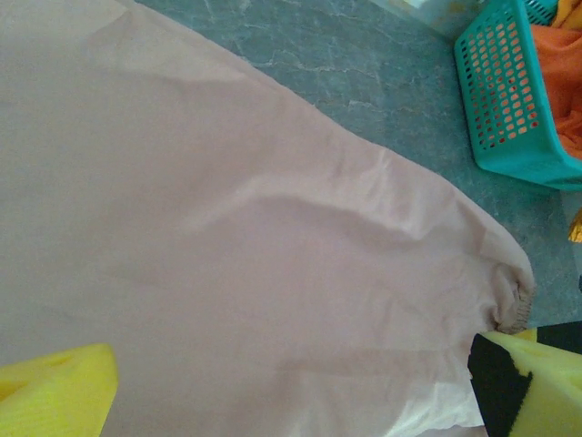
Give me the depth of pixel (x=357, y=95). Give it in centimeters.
37.6 centimeters or so.

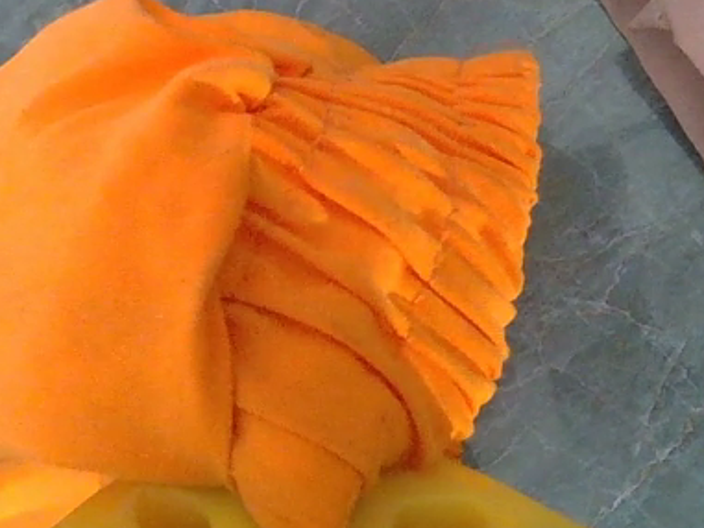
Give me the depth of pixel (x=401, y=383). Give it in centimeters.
8.3 centimeters or so.

